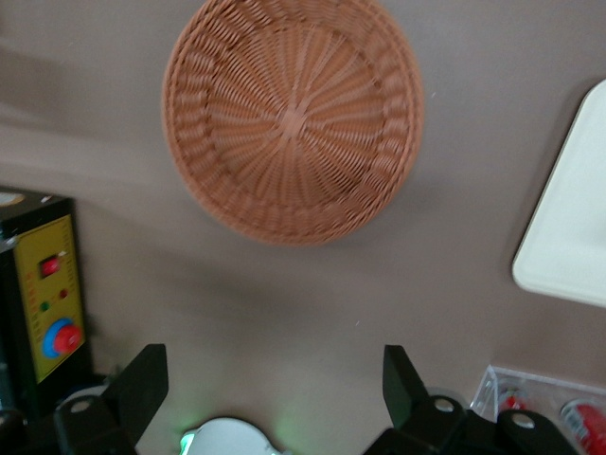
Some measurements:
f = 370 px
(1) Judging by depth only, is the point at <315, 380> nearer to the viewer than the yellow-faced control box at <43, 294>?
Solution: no
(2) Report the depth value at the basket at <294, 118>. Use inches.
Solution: Around 17.6 inches.
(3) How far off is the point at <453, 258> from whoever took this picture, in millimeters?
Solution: I'd say 491 millimeters.
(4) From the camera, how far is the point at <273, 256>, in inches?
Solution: 20.8 inches or so.
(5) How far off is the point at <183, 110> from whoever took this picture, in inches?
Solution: Approximately 16.9 inches.
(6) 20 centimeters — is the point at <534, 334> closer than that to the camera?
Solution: no
